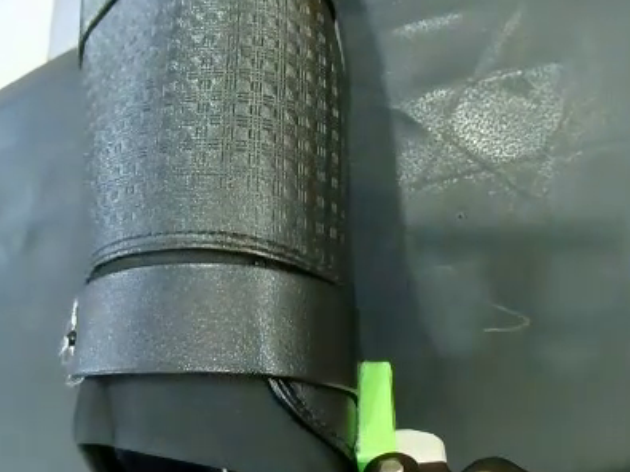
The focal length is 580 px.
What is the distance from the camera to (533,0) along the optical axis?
0.20 metres

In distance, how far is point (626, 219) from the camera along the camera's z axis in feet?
0.65

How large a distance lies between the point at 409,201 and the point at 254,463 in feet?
0.48

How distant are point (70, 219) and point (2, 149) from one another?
65 mm

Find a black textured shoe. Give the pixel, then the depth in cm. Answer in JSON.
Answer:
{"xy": [209, 152], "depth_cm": 11.0}

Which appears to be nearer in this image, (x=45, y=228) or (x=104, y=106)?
(x=104, y=106)

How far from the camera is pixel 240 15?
4.58 inches

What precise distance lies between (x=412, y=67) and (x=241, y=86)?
0.12 meters

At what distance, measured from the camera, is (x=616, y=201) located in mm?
199

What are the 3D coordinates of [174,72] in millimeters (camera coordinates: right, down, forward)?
(-29, -33, 113)

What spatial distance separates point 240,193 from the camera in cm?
10.8

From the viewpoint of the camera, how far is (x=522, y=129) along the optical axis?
0.679ft

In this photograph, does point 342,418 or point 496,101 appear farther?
point 496,101

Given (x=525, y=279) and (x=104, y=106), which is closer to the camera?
(x=104, y=106)

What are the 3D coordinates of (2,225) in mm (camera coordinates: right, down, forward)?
(-172, -6, 287)

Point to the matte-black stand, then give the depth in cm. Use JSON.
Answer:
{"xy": [552, 200], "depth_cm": 20.6}

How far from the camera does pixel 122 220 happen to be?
109 mm

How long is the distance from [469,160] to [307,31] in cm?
11.0

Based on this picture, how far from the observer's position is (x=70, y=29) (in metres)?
1.76
